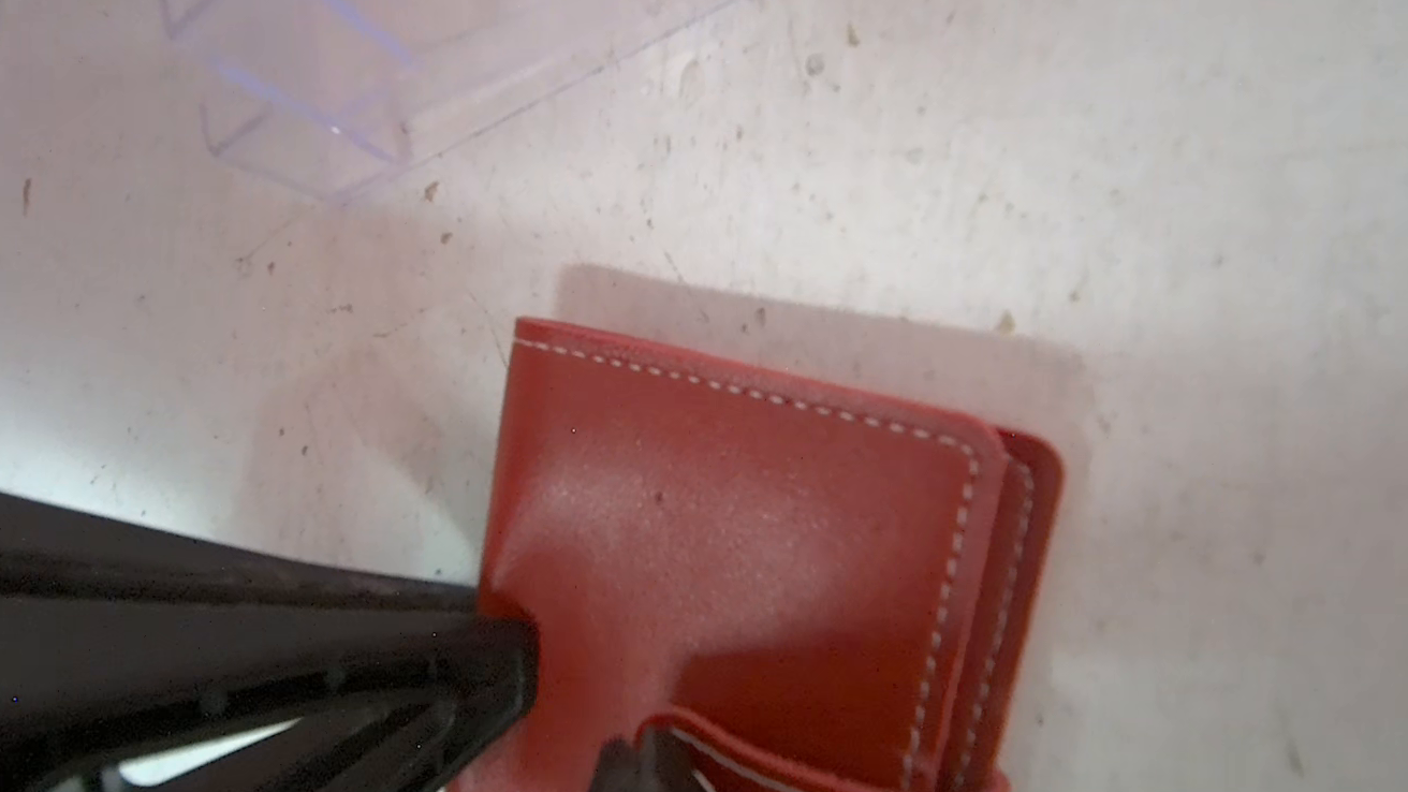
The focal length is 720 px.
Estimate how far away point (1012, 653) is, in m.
0.092
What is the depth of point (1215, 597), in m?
0.088
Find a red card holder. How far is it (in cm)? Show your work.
Pixel: (771, 546)
Opposite edges: (540, 667), (998, 744)
Span in the image = √((998 - 540)² + (744 - 667)²) = 464 px
True span ≈ 6.4 cm
Depth = focal length · true span / span in the image = 720 · 6.4 / 464 = 9.9 cm
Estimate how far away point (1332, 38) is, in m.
0.083
